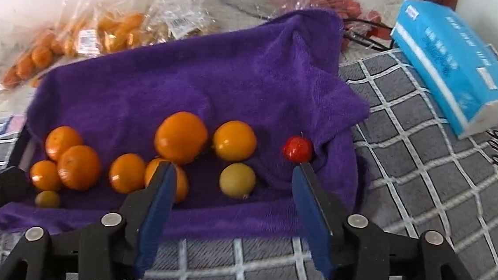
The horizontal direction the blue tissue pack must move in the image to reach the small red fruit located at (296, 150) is left.
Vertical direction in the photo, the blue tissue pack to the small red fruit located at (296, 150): down.
